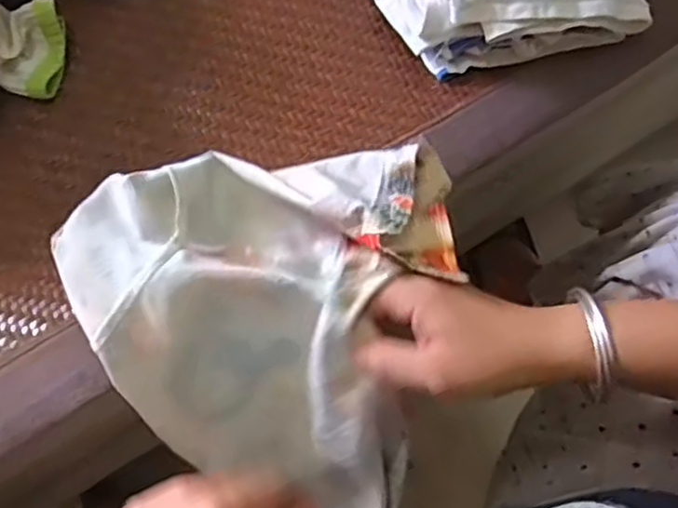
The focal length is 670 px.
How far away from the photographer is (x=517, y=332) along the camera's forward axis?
1.166ft

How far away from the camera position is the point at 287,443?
440 mm

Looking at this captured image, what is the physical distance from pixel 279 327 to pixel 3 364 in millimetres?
160

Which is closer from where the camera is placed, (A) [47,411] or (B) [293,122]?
(A) [47,411]

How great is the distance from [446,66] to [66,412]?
0.35m

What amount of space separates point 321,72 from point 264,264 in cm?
17.7

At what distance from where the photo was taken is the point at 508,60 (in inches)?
19.76

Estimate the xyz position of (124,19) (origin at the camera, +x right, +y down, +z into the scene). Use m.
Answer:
(-0.166, -0.182, 0.504)

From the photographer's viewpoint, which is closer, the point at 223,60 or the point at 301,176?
the point at 301,176

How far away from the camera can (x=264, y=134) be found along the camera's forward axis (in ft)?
1.54

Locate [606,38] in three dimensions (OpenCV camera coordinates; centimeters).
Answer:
(20.0, -16.3, 49.9)

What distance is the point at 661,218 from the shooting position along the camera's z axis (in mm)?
509

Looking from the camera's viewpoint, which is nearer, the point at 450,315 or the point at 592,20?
the point at 450,315

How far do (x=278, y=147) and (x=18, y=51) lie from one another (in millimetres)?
207

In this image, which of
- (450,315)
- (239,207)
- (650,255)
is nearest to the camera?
(450,315)

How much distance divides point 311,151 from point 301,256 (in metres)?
0.09

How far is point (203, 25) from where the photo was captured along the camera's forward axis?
0.51 m

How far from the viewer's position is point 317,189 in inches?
15.74

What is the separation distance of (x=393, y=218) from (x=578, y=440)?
0.742ft

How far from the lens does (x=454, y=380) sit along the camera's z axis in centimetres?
34.9

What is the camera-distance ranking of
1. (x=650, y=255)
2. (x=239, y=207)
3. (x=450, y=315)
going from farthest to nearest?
(x=650, y=255) > (x=239, y=207) > (x=450, y=315)

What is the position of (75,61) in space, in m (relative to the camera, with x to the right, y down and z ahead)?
(-0.197, -0.145, 0.491)

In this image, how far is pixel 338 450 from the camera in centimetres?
41.2
